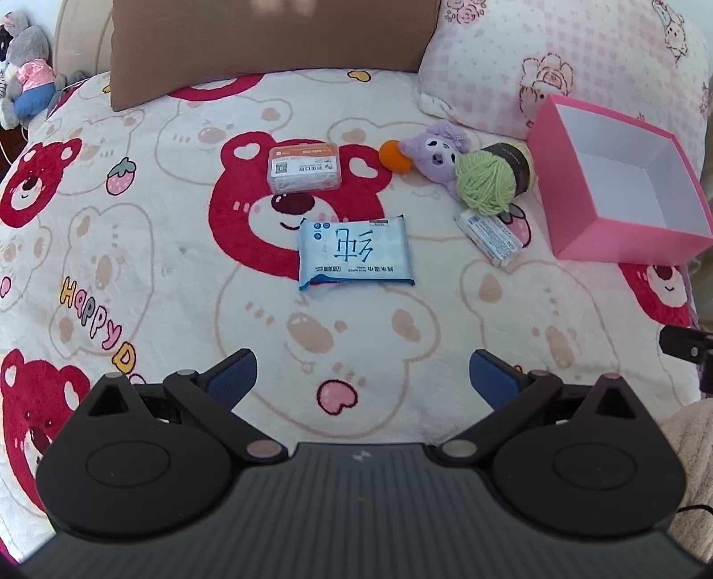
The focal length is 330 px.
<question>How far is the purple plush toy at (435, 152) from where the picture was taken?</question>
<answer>0.393 m</answer>
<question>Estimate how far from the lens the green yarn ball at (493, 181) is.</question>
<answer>0.337 m</answer>
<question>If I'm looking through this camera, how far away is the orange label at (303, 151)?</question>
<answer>0.395 m</answer>
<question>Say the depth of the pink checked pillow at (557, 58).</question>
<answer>0.366 m</answer>
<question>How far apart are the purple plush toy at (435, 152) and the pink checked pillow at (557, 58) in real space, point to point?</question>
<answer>0.280 m</answer>
